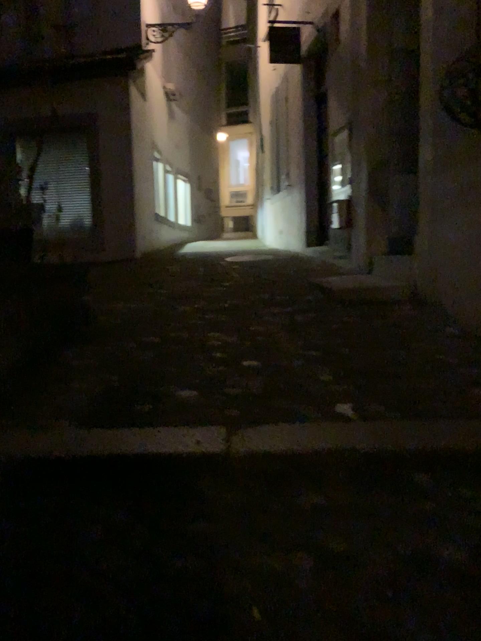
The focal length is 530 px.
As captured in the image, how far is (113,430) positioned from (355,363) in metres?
1.44

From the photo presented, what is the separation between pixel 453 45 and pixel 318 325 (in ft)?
6.95

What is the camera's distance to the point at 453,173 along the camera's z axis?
11.9 feet

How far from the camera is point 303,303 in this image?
431 centimetres

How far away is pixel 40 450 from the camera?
2.05 meters

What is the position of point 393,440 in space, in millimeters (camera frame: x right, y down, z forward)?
(620, 513, 2145)

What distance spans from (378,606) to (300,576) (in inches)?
8.7

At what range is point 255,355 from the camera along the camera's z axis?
3.12 metres

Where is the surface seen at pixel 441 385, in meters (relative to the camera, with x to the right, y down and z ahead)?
(1.02, 0.36, 2.69)

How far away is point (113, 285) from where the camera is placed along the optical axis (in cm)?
485

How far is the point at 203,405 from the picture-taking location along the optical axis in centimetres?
245

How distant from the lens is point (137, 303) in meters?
4.26

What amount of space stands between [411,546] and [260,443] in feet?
2.22

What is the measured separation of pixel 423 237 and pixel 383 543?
2.98 metres

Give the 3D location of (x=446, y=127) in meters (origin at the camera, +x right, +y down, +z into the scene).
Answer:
(1.43, -1.29, 3.69)

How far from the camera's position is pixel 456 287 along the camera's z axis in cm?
363

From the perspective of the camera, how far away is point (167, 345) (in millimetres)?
3279
